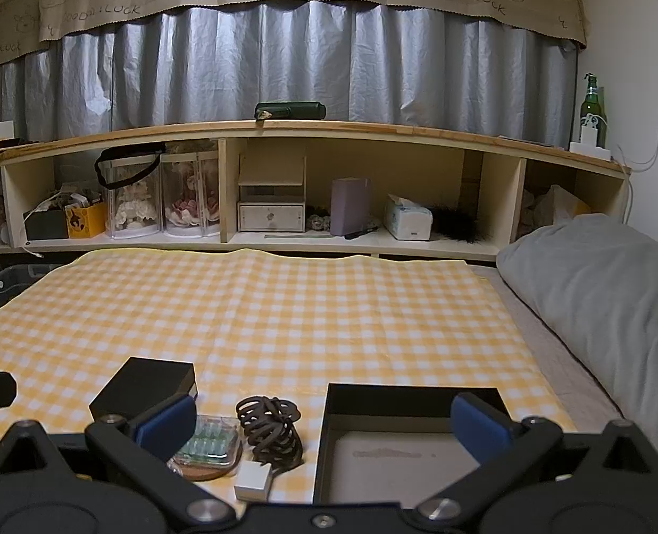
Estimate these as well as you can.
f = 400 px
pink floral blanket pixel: not in view
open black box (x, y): (404, 446)
